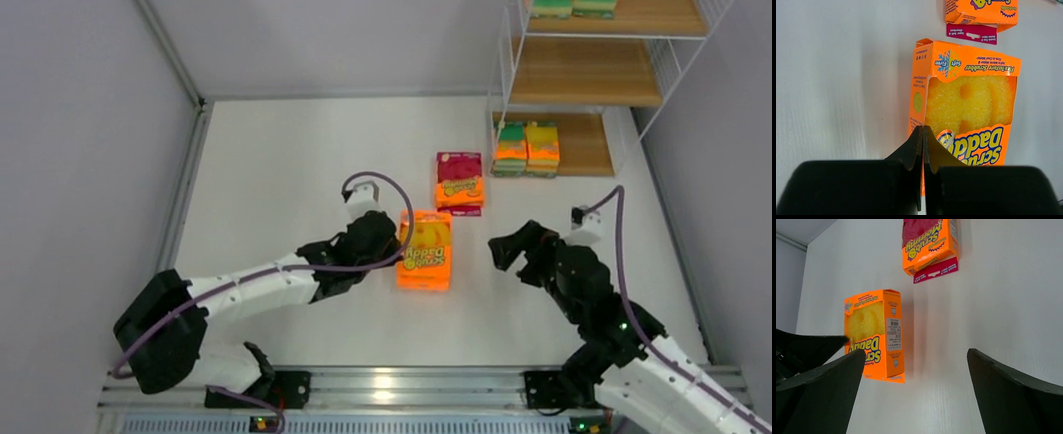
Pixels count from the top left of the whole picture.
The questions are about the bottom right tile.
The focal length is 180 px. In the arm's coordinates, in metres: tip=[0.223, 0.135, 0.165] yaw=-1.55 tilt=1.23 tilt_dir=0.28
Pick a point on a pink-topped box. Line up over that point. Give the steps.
Pink-topped box: pixel (928, 243)
Spot straight below the gripper: (973, 363)
Gap right in the picture ≈ -0.045 m
Gap up in the picture ≈ 0.206 m
Picture right, in the arm's axes = (cos(yaw), sin(yaw)) = (cos(-1.55), sin(-1.55)) = (0.021, -1.000)
Picture up, in the arm's axes = (-sin(yaw), cos(yaw)) = (1.000, 0.021)
Move = gap right * picture right + gap up * picture up = -0.045 * (0.021, -1.000) + 0.206 * (1.000, 0.021) = (0.205, 0.049) m
Target = tip + move = (0.223, 0.135) + (0.205, 0.049) = (0.428, 0.184) m
Distance to move = sqrt(0.205^2 + 0.049^2) = 0.211 m
Lined up before the move (within 0.02 m)? 0.211 >= 0.02, so no
